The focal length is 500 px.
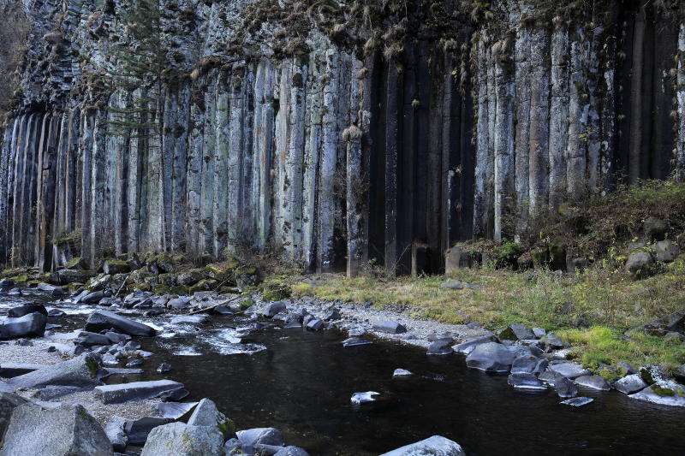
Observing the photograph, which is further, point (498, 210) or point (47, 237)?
point (47, 237)

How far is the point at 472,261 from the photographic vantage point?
13.5 metres

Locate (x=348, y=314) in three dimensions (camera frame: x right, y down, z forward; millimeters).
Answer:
(121, 1874, 10797)

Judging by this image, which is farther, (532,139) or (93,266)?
(93,266)

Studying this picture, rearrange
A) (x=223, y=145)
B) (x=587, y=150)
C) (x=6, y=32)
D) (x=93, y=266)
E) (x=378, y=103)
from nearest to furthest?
(x=587, y=150) < (x=378, y=103) < (x=223, y=145) < (x=93, y=266) < (x=6, y=32)

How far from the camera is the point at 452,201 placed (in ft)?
47.0

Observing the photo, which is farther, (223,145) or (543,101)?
(223,145)

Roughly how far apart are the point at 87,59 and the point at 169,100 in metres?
9.40

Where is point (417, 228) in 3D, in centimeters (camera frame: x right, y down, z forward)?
(222, 0, 1473)

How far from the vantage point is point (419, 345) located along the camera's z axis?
822 cm

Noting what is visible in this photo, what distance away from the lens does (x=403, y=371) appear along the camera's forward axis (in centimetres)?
661

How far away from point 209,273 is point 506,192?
953 cm

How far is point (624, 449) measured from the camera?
4.34 meters

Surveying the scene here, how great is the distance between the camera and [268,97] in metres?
18.0

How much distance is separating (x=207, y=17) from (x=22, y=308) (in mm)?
15425

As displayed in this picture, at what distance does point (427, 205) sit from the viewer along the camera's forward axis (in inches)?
585

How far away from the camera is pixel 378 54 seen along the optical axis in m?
15.2

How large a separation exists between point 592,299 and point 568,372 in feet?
10.0

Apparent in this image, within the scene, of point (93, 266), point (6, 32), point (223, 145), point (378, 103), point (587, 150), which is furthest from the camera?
point (6, 32)

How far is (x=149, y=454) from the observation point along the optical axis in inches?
137

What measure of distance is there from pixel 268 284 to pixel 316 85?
663cm

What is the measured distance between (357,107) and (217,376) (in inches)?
421

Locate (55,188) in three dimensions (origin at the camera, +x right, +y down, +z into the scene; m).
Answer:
(-15.55, -2.13, 26.97)
